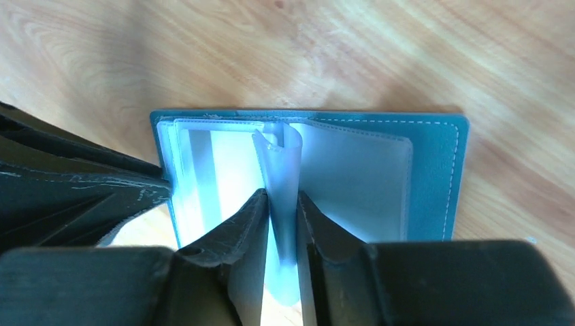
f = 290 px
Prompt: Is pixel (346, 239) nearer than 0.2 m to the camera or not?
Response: yes

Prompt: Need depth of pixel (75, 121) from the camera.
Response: 199 mm

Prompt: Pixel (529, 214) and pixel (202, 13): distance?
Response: 165 mm

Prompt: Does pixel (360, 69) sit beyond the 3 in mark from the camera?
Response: yes

